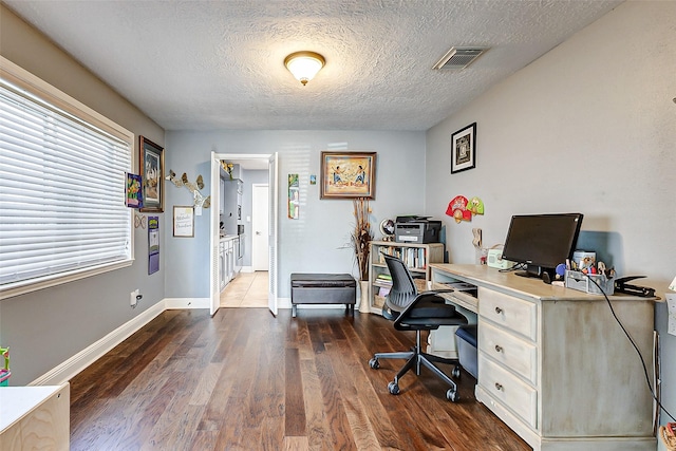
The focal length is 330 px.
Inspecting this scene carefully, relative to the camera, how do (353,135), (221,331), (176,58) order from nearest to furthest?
(176,58), (221,331), (353,135)

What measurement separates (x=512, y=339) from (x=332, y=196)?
9.72 feet

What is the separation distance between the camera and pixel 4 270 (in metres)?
1.89

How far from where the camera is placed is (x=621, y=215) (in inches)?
69.4

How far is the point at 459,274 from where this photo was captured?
234cm

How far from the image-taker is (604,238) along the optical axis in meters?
1.86

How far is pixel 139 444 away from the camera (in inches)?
66.4

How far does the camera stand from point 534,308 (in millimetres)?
1640

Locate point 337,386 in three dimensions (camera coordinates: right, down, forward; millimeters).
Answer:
(-4, 1139, 2312)

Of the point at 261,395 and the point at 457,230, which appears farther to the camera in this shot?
the point at 457,230

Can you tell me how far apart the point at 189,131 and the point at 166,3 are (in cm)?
273

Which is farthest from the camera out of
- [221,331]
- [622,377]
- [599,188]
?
[221,331]

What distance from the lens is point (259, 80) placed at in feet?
9.05

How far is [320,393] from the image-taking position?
221 cm

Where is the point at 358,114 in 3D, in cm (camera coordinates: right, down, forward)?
(23, -125, 368)

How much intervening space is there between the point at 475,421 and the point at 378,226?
279cm

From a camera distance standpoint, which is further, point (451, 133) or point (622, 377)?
point (451, 133)

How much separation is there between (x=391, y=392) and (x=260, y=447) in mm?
919

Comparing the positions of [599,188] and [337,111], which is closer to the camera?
[599,188]

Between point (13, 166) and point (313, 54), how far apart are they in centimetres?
198

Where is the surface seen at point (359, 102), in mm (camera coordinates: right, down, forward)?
(220, -1244, 3309)

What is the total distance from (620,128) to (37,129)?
3506mm

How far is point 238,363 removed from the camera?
2.65 meters
